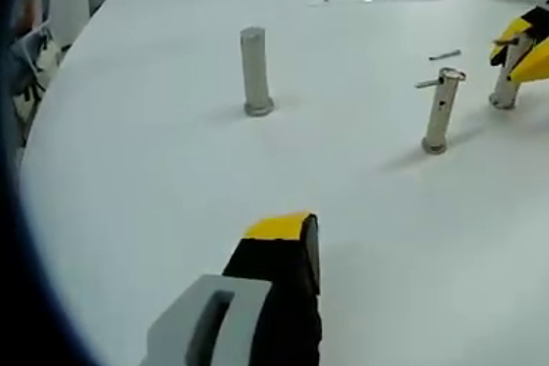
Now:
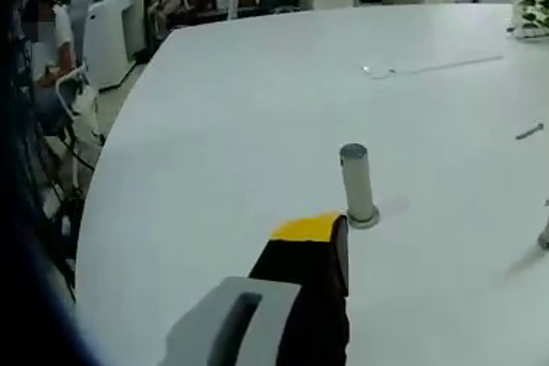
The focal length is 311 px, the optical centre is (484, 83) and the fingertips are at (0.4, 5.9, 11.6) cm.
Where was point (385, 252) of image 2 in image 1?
[270, 139]
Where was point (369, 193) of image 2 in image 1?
[264, 82]
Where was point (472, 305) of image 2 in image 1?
[338, 192]
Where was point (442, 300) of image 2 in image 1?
[310, 185]
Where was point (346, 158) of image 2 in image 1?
[245, 39]
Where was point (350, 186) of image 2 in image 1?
[248, 71]
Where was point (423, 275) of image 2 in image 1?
[299, 160]
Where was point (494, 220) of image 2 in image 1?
[383, 121]
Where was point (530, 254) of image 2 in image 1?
[412, 154]
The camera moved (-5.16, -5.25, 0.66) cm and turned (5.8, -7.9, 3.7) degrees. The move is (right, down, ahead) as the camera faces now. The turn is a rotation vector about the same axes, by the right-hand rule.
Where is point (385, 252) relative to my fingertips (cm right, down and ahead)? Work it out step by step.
Match in image 1: (270, 139)
Lens distortion: too large to triangulate
Depth by eye ≈ 18.7 cm
Right of the camera ≈ -6.9 cm
Down from the camera ≈ 11.9 cm
From the fingertips = (right, down, depth) - fingertips = (-6.9, 11.9, 18.7) - (0.4, 5.9, 11.6) = (-7.3, 6.0, 7.1) cm
Is that point where the fingertips would close? no
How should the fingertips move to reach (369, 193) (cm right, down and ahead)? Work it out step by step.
Match in image 1: (264, 82)
Lens distortion: too large to triangulate
Depth by eye ≈ 20.3 cm
Right of the camera ≈ -8.3 cm
Down from the camera ≈ 8.0 cm
From the fingertips = (right, down, depth) - fingertips = (-8.3, 8.0, 20.3) - (0.4, 5.9, 11.6) = (-8.7, 2.1, 8.7) cm
Is that point where the fingertips would close? no
